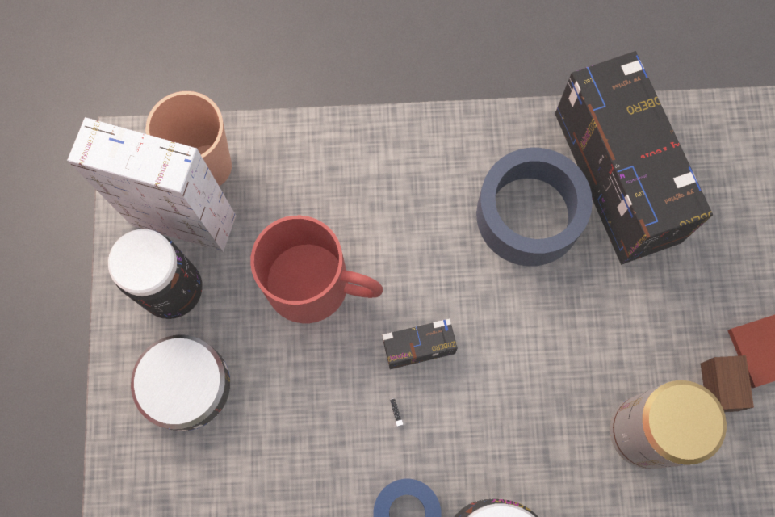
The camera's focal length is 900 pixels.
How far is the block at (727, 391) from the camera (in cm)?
76.9
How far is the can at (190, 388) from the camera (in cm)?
80.7
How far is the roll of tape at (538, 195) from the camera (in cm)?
84.7
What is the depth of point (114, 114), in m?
1.681
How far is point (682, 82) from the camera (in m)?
1.683
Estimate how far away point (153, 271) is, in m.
0.757
